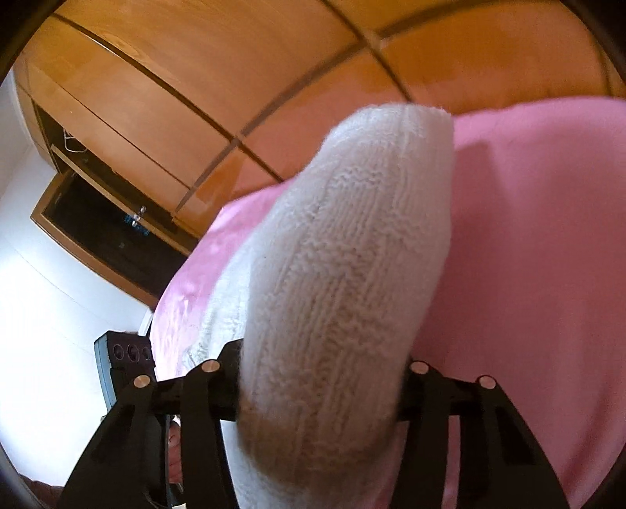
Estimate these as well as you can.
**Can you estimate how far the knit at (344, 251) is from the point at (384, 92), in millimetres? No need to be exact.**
Approximately 347 millimetres.

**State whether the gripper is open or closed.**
The gripper is open, with its jaws apart on either side of a white knitted item.

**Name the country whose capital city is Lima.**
Lima is the capital city of Peru.

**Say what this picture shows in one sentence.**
A black gripper is positioned around a white knitted item in front of a pink fabric-covered surface, with wooden panels behind it.

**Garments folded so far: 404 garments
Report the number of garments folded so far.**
So far, 404 garments have been folded.

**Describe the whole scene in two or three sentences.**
A white knitted textile rises between the black jaws of a gripper, over a smooth pink cloth. Glossy brown wooden panels run across the top, with an open dark compartment on the left. A pale wall and a dark device with round openings are also visible on the left side.

